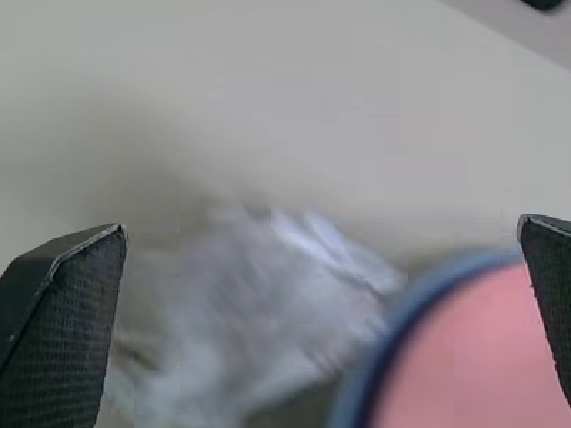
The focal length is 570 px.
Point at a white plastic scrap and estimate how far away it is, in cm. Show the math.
Pixel: (237, 320)
Endpoints: (195, 238), (292, 394)
Span in the image = √((292 − 195)² + (394 − 238)²) = 184 px
Real span ≈ 5.1 cm
Depth = focal length × real span ÷ span in the image = 570 × 5.1 ÷ 184 = 15.8 cm
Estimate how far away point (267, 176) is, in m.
0.218
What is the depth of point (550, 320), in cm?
9.1
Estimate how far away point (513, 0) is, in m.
0.397
